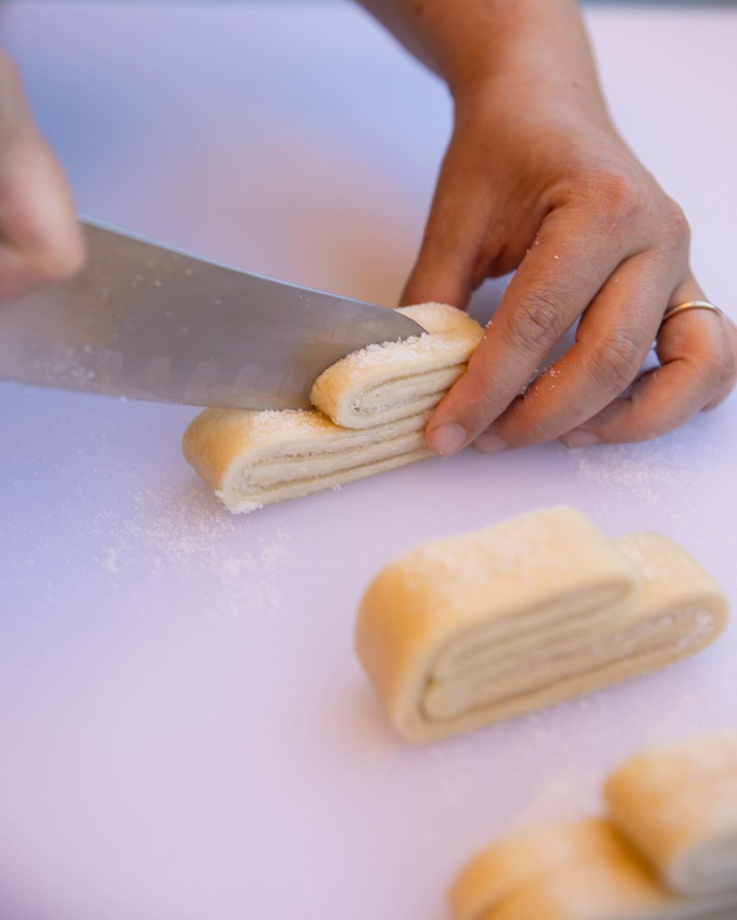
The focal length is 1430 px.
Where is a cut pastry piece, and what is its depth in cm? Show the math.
Pixel: (527, 621)
Edge pixels: (359, 654), (712, 582)
Apparent span = √((712 - 359)² + (654 - 582)²) = 360 px
True span ≈ 9.2 cm
Depth = focal length · true span / apparent span = 1430 · 9.2 / 360 = 36.5 cm
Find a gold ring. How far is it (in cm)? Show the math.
Pixel: (690, 307)
Edge pixels: (662, 315), (716, 305)
Apparent span = √((716 - 662)² + (315 - 305)²) = 55 px
True span ≈ 1.8 cm
Depth = focal length · true span / apparent span = 1430 · 1.8 / 55 = 46.8 cm
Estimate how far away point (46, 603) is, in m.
0.409
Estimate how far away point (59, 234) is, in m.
0.328
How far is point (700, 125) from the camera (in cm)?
62.3
